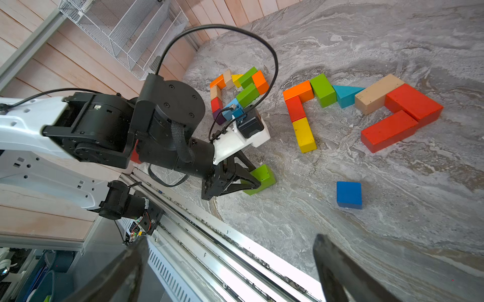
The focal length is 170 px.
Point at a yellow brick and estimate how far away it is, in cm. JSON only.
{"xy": [306, 143], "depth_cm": 31.8}
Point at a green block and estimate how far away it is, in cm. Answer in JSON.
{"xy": [325, 93], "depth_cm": 34.1}
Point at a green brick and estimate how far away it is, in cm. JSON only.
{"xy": [246, 80], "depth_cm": 50.7}
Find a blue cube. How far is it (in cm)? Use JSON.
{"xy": [348, 190], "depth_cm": 25.0}
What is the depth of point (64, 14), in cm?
53.8
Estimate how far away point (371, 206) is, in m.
0.250
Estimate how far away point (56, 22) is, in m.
0.549
